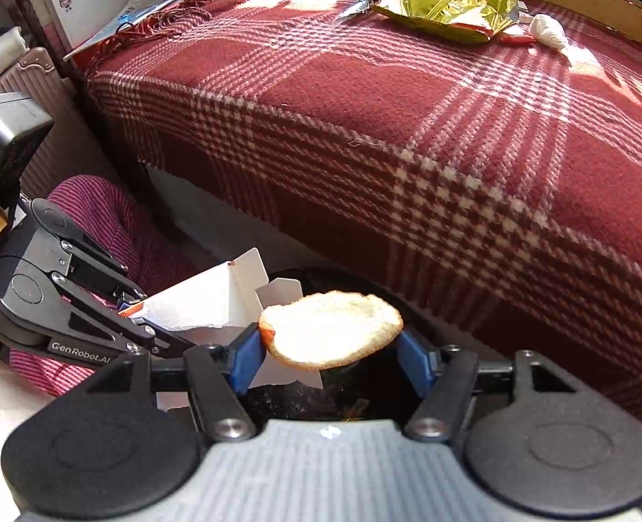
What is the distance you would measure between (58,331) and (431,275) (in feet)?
0.735

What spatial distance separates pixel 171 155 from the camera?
1.221 ft

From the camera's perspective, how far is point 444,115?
182 mm

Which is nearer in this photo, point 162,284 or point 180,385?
point 180,385

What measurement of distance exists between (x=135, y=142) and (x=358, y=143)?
37.1 cm

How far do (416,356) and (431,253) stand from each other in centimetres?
12.2

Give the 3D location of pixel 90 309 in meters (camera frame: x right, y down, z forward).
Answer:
(-0.118, 0.026, 0.144)

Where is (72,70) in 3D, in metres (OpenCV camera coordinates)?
(-0.548, -0.404, 0.499)

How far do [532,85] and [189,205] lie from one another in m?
0.720

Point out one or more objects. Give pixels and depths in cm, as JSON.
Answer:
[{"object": "crumpled white tissue", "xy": [548, 30], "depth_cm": 22.3}, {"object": "red plaid blanket", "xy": [426, 140], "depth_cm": 17.3}, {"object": "carton", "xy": [208, 298], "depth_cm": 20.3}, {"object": "yellow-green snack bag", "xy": [458, 2], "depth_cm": 24.8}, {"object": "orange peel", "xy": [330, 329], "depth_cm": 14.1}]

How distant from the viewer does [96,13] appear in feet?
1.550

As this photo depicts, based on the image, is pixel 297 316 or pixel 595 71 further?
pixel 595 71

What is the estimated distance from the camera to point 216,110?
251mm

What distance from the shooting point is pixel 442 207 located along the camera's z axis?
0.573 ft

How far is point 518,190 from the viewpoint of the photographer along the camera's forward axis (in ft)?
0.481

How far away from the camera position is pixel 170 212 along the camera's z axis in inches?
35.95

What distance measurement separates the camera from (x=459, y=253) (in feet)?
0.629

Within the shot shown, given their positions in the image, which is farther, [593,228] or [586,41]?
[586,41]
